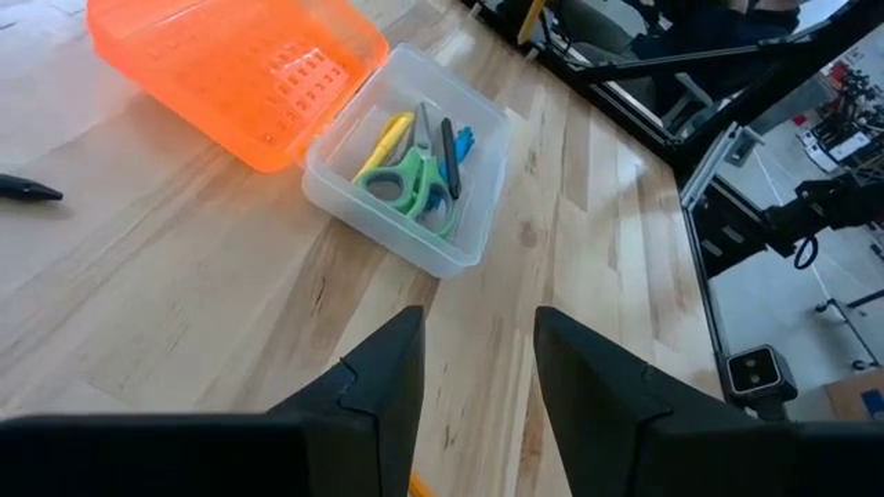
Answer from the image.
Input: Quick one: tapping the yellow pen seen at (401, 122) to move it nearer the black pen seen at (29, 191). right or left side, as seen in the image?
Output: right
Input: In the image, which direction should the black pen seen at (29, 191) be nudged to increase its distance from the yellow pen seen at (401, 122), left or right?
Output: left
